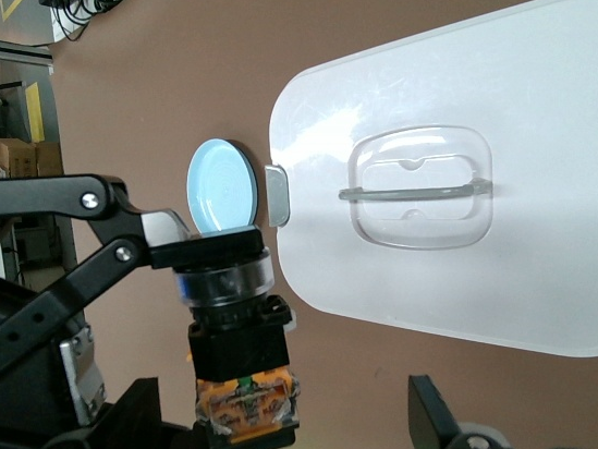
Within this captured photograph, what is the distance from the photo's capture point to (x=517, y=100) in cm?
28.1

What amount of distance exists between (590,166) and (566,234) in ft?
0.150

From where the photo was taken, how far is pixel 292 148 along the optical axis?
16.71 inches

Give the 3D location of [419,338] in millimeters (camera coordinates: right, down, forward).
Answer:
(151, 142, 519)

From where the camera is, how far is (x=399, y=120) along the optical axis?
1.124ft

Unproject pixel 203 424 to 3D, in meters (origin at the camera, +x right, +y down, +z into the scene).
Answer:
(-0.029, 0.060, 0.126)

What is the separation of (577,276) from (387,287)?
14.8 centimetres

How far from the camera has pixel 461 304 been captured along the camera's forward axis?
32.6 centimetres

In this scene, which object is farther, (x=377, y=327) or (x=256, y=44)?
(x=256, y=44)

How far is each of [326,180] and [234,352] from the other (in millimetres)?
294

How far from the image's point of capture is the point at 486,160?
300 mm

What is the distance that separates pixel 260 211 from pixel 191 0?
1.328ft

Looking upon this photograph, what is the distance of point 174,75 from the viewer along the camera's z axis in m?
0.814

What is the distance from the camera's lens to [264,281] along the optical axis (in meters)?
0.123

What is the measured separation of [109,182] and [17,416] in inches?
2.69

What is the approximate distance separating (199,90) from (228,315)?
716mm

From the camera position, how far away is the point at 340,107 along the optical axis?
1.242 feet

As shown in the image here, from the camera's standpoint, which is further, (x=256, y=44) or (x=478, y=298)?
(x=256, y=44)

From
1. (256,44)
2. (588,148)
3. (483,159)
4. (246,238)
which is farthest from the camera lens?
(256,44)

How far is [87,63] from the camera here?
3.506 feet

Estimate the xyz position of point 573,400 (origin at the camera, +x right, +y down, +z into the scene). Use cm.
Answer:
(27.7, 17.8, 41.1)

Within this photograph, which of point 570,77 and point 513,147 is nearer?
point 570,77

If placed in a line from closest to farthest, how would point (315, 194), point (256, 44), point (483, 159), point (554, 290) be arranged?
point (554, 290)
point (483, 159)
point (315, 194)
point (256, 44)
